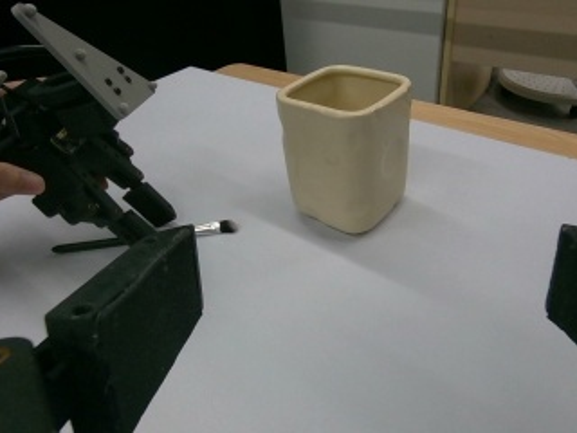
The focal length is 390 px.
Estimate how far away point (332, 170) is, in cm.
27.6
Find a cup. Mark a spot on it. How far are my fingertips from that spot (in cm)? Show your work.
Where the fingertips would meet: pixel (369, 239), depth ≈ 11.2 cm
Cup: pixel (348, 147), depth ≈ 25.9 cm
Forward = object depth − fingertip depth = 25.9 − 11.2 = 14.7 cm
Right of the fingertips ≈ -0.2 cm
Down from the fingertips ≈ -5.2 cm
Distance = √(forward² + right² + down²) = √(14.7² + (-0.2)² + (-5.2)²) = 15.6 cm
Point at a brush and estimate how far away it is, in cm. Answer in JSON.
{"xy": [213, 228], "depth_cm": 33.6}
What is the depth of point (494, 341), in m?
0.236
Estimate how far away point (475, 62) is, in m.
1.446
